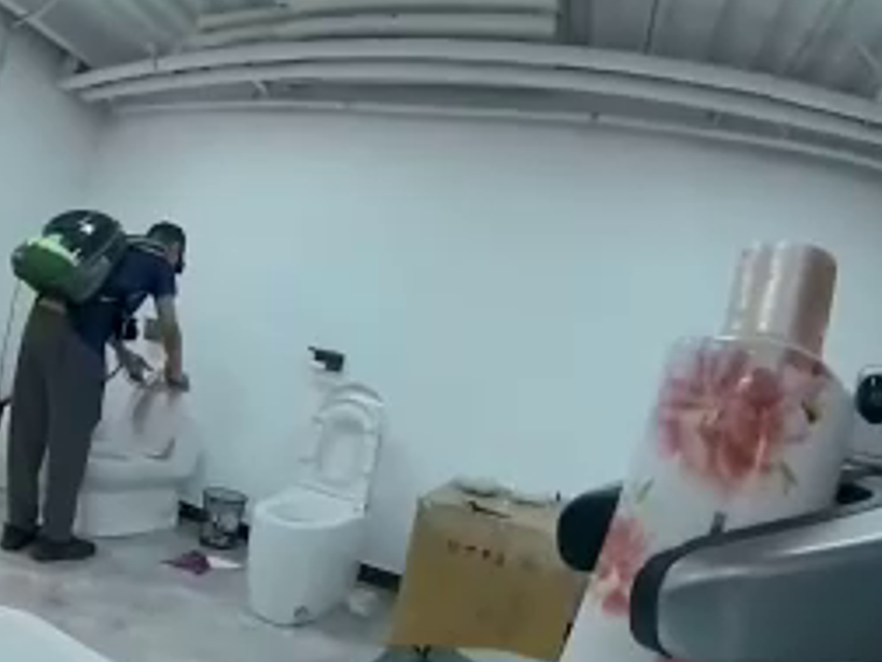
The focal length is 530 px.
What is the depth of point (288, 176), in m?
2.886
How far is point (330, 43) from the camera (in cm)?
231.2
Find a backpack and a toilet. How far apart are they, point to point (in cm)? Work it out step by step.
Backpack: at (68, 264), depth: about 168.9 cm
Toilet: at (309, 530), depth: about 194.8 cm
Gap in the image plane: about 130.6 cm
Depth gap = 194.8 - 168.9 = 25.9 cm
Straight-line distance = sqrt(gap in the image plane^2 + depth gap^2) = sqrt(130.6^2 + 25.9^2) = 133.1 cm
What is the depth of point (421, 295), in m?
2.657
